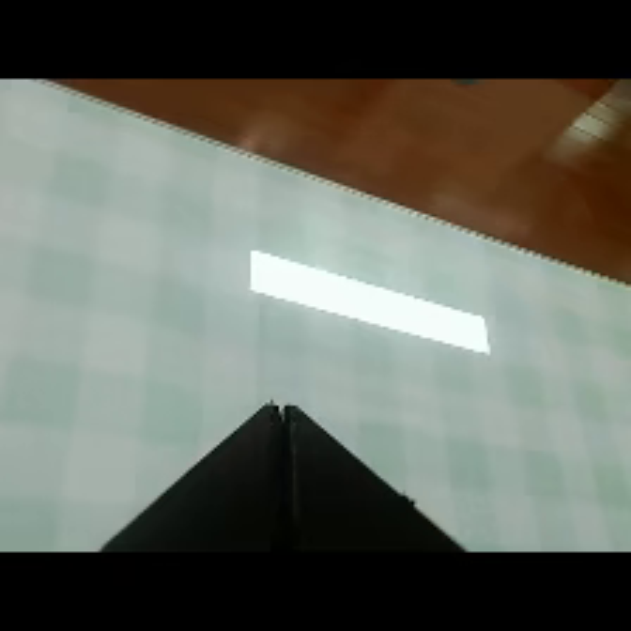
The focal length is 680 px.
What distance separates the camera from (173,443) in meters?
0.41

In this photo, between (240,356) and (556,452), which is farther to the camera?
(556,452)

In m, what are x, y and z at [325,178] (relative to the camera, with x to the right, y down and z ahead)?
(0.027, -0.130, 0.595)

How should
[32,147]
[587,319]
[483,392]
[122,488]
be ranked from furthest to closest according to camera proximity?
[587,319]
[483,392]
[32,147]
[122,488]

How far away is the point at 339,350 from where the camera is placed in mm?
508

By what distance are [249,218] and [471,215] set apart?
0.856 ft

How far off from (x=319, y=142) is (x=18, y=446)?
0.38 metres

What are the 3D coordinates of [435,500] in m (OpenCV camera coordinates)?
(0.101, 0.124, 0.484)

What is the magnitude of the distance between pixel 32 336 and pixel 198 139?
0.737ft

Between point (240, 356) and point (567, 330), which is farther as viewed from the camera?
point (567, 330)

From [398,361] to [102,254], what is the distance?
23.7 cm

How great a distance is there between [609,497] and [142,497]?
1.305 ft

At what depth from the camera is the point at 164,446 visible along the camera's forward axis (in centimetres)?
41.0

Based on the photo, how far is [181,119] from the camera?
0.55m

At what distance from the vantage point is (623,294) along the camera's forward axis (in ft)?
2.39

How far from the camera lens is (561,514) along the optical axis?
0.53 m

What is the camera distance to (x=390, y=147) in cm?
66.6

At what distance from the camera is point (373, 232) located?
585 mm

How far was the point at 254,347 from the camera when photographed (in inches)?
18.67

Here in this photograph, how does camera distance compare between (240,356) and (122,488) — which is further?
(240,356)

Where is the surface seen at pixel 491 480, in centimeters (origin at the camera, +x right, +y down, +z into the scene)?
(15.1, 11.8, 51.8)

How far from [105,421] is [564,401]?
405mm

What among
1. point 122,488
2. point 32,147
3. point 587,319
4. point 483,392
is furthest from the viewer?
point 587,319
